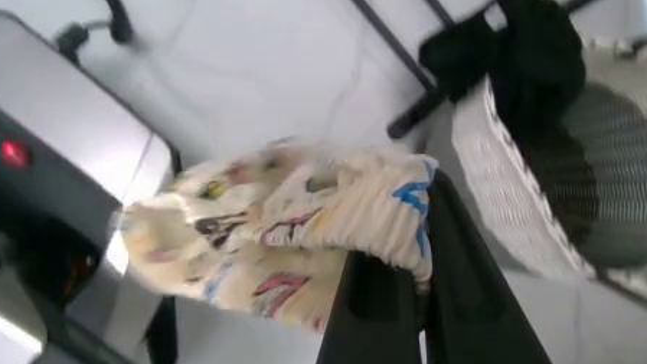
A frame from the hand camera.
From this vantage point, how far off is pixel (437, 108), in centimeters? 97.7 cm.
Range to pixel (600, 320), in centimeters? 107.7 cm.
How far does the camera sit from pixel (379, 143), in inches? 37.8 in.
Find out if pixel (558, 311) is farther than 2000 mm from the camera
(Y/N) N.
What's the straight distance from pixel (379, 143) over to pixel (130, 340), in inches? 23.1 in.
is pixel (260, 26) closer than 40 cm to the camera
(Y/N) N.
